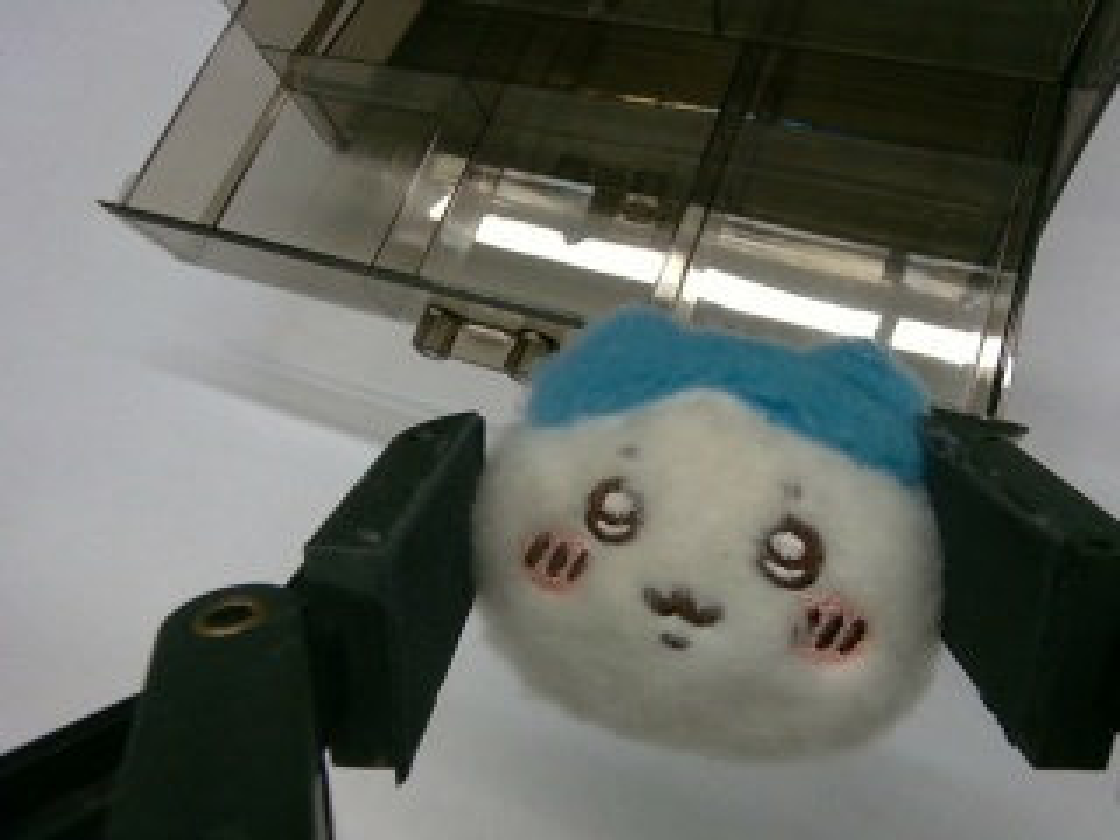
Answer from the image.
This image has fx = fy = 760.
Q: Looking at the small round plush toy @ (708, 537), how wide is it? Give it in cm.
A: 5.2cm
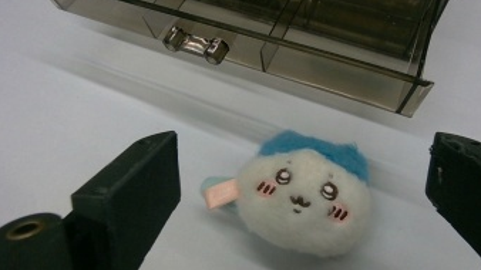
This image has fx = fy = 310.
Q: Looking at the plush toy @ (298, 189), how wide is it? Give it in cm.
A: 6.3cm
